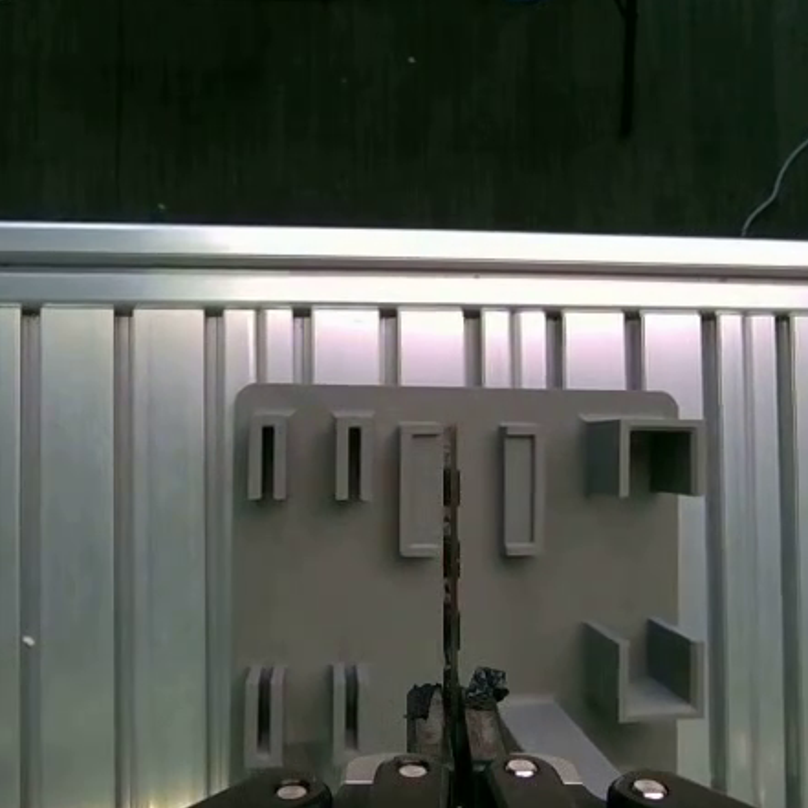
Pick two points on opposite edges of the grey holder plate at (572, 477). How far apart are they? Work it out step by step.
True size ~ 20.5 cm
Edge pixels: (233, 580), (676, 583)
Size in the image = sqrt((676 - 233)**2 + (583 - 580)**2) = 443 px
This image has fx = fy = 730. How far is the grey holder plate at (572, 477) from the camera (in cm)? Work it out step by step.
Depth = focal length * true size / size in the image = 730 * 20.5 / 443 = 33.8 cm
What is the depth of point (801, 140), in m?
1.286
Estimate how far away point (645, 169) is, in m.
1.236
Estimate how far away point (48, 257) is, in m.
0.320
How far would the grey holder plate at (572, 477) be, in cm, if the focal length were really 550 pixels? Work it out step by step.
Depth = focal length * true size / size in the image = 550 * 20.5 / 443 = 25.5 cm
